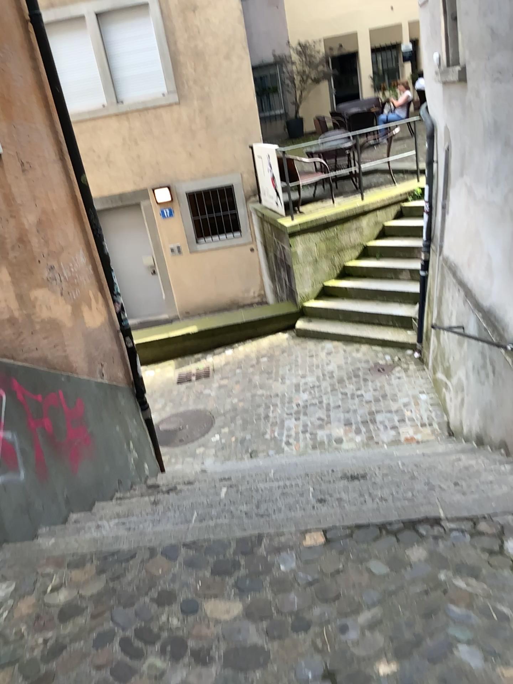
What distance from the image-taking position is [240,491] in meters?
3.08

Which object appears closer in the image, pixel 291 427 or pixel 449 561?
pixel 449 561

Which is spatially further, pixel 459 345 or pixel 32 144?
pixel 459 345

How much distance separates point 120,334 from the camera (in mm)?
4621

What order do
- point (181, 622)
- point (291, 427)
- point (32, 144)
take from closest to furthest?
1. point (181, 622)
2. point (32, 144)
3. point (291, 427)

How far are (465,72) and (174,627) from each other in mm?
3946

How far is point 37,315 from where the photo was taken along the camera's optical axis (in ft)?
10.4

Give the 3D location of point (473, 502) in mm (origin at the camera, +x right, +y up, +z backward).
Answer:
(886, -683, -2316)

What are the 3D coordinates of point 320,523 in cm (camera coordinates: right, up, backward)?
(26, -75, -227)

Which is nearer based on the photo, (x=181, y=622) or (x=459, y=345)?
(x=181, y=622)

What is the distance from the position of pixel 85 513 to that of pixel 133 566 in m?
0.87

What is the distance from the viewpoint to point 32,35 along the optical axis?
3438 millimetres

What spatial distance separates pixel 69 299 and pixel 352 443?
2.39 m

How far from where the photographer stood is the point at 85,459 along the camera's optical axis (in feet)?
11.3

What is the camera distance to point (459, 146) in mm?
4305

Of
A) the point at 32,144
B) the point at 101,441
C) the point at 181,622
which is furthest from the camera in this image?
the point at 101,441

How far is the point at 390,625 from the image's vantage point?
69.4 inches

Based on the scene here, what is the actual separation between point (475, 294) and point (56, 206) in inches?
120

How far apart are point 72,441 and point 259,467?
3.89ft

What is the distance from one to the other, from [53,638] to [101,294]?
271 centimetres

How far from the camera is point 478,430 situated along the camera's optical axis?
4.23m

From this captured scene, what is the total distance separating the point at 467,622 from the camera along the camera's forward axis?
5.69 ft

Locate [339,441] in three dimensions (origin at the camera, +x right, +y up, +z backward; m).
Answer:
(0.67, -0.85, -4.55)
